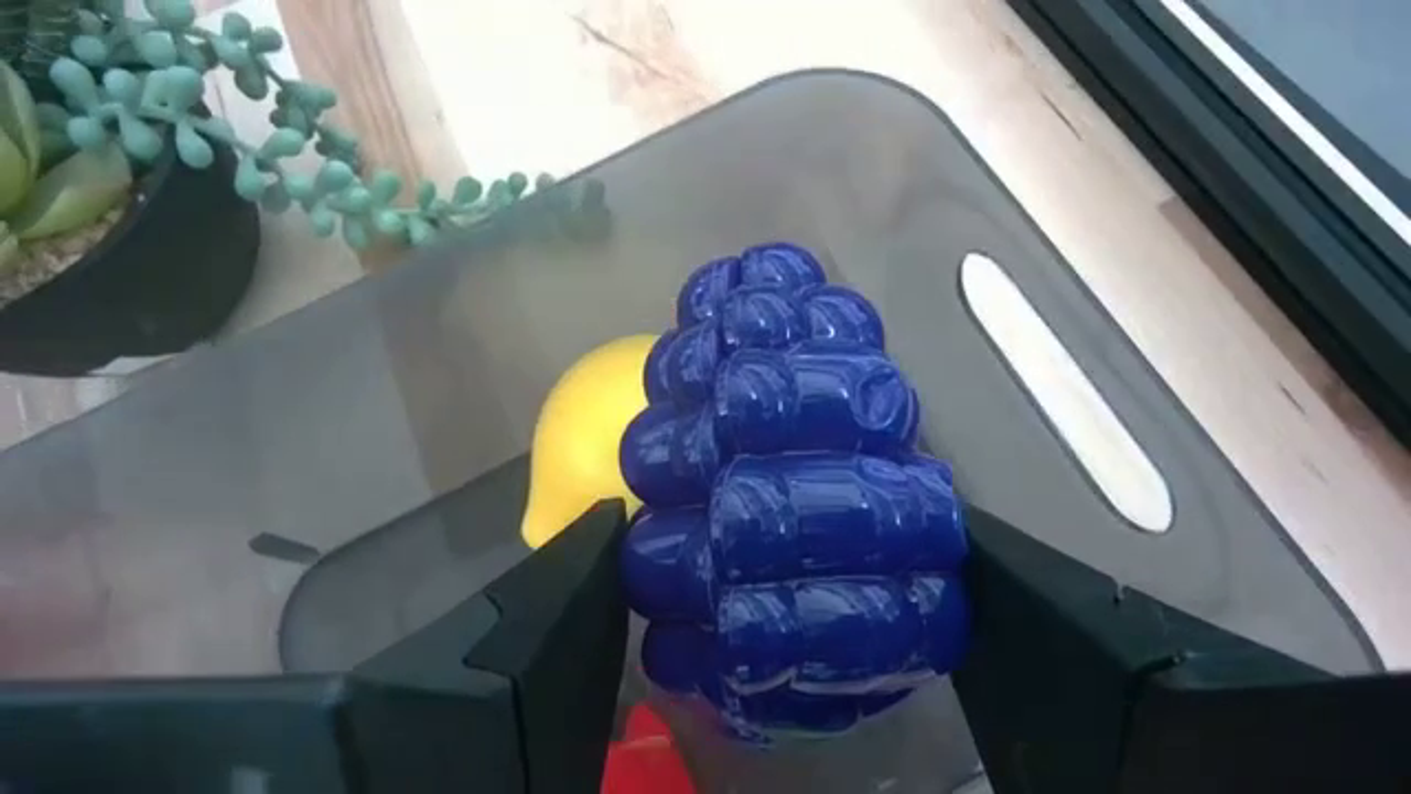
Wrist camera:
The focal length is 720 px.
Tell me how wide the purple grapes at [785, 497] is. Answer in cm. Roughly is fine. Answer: around 4 cm
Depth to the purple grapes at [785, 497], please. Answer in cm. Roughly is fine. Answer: around 8 cm
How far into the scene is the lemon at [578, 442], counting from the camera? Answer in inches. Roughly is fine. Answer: around 6 in
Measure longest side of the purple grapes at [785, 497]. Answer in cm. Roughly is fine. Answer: around 6 cm
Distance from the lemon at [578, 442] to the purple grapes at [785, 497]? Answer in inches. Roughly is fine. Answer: around 3 in
